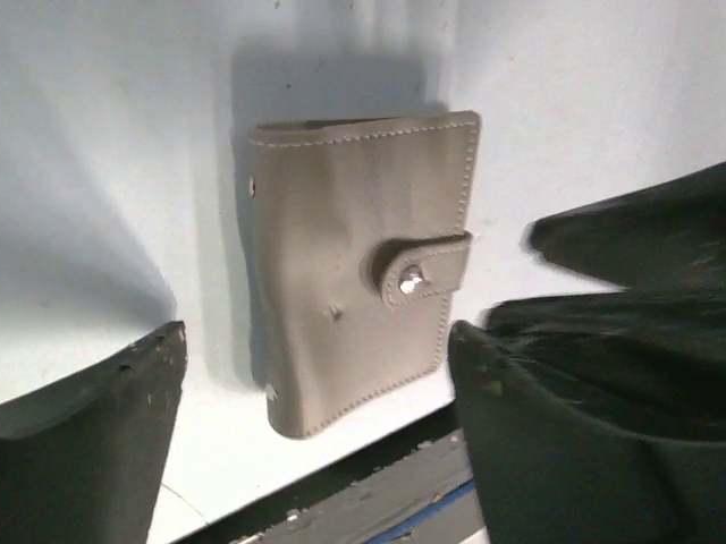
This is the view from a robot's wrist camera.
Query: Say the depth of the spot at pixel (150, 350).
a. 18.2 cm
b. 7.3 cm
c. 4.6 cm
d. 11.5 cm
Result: d. 11.5 cm
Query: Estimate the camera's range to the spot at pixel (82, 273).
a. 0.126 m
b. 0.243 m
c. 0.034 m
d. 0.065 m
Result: a. 0.126 m
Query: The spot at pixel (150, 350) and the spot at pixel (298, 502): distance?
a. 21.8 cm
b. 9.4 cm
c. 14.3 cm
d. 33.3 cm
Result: c. 14.3 cm
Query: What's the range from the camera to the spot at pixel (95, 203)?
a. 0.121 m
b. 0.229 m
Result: a. 0.121 m
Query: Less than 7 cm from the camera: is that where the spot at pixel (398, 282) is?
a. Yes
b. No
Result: b. No
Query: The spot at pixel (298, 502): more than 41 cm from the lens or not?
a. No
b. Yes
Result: a. No
